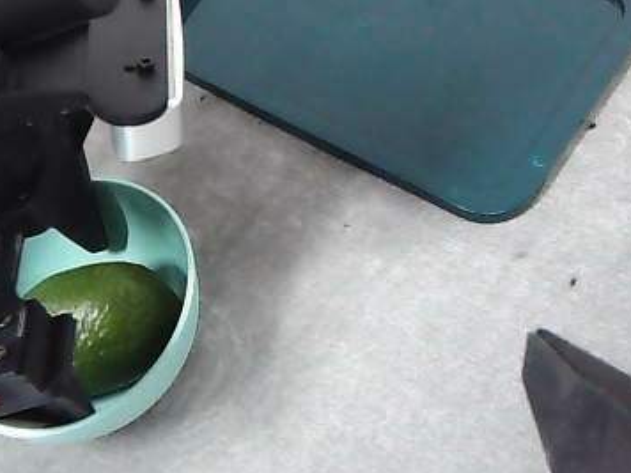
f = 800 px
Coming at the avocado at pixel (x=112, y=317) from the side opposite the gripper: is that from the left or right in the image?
left
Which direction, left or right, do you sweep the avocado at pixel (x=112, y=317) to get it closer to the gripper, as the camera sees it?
right
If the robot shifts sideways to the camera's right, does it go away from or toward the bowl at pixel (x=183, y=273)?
away from
